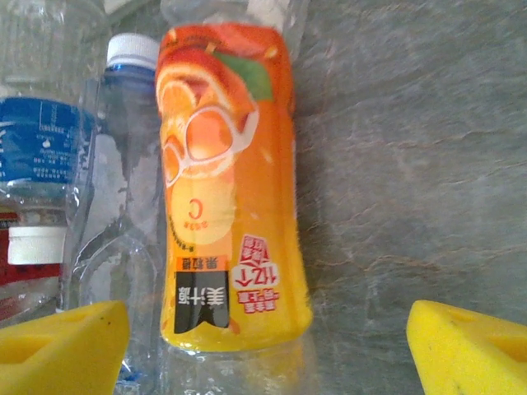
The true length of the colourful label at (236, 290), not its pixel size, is 12.1cm.
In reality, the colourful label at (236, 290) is 5.1cm wide.
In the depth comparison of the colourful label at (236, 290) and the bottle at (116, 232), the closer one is the colourful label.
